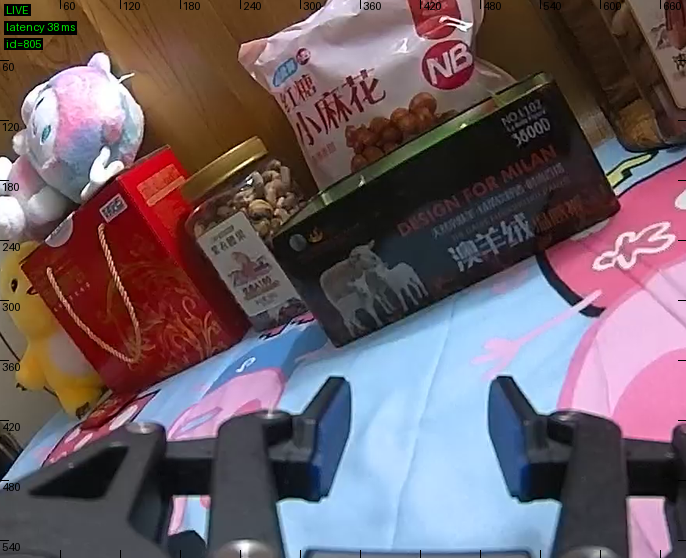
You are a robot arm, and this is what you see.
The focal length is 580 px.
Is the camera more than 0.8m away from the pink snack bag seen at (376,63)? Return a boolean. False
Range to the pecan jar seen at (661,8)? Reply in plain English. The picture puts the pecan jar seen at (661,8) at a depth of 0.275m.
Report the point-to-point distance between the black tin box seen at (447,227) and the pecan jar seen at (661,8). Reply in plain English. The real-world distance between the black tin box seen at (447,227) and the pecan jar seen at (661,8) is approximately 0.185m.
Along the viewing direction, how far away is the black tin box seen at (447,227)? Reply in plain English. Seen from the camera, the black tin box seen at (447,227) lies at a depth of 0.323m.
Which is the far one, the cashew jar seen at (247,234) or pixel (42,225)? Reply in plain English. Of the cashew jar seen at (247,234) and pixel (42,225), the camera is farther from pixel (42,225).
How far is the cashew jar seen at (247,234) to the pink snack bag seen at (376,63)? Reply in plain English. The actual distance between the cashew jar seen at (247,234) and the pink snack bag seen at (376,63) is close to 0.177m.
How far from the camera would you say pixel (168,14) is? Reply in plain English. Pixel (168,14) appears at a camera distance of 0.546m.
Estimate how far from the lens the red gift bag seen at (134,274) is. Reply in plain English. The camera sees the red gift bag seen at (134,274) at a depth of 0.536m.
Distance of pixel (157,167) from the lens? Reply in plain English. Pixel (157,167) sits 0.547m from the camera.
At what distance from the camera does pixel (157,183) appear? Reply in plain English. The camera sees pixel (157,183) at a depth of 0.537m.
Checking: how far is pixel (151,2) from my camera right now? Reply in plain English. The camera is separated from pixel (151,2) by 0.546m.
